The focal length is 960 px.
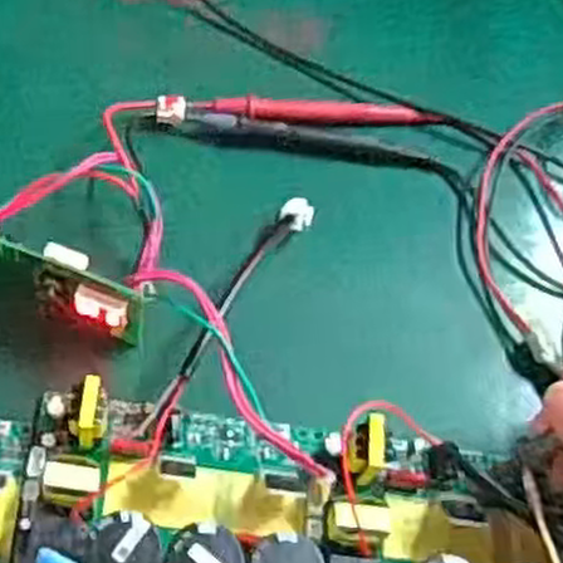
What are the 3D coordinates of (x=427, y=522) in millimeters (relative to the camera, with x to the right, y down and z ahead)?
(63, 106, 427)

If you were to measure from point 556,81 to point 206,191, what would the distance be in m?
0.221

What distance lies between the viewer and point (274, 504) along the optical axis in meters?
0.417

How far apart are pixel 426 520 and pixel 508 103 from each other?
0.271 metres

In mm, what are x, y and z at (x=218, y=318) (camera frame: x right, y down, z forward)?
(-28, 16, 406)

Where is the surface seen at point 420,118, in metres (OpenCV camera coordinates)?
(0.072, -0.086, 0.526)

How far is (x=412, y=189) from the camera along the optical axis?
521 millimetres

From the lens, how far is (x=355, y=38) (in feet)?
1.918

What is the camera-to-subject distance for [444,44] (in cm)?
59.3

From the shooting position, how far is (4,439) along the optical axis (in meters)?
0.411

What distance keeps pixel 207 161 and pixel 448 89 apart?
0.166 metres

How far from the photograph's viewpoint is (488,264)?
0.499 m

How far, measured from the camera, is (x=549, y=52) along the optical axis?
23.04 inches

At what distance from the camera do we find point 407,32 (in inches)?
23.33

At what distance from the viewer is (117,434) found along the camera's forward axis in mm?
420
